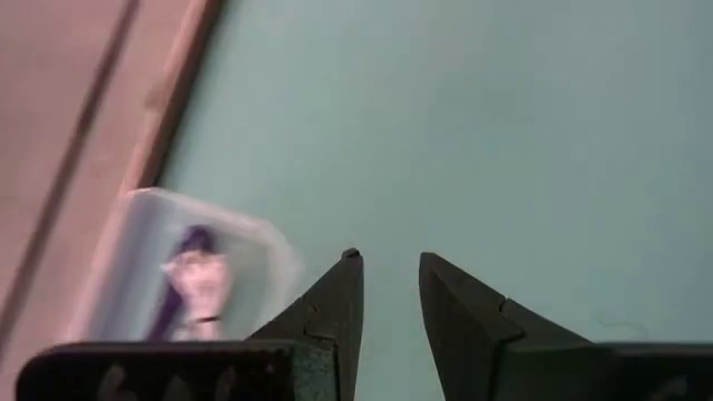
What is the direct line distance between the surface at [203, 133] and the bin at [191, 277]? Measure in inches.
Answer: 6.0
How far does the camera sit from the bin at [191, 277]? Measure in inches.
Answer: 13.7
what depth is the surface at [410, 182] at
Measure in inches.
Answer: 13.3
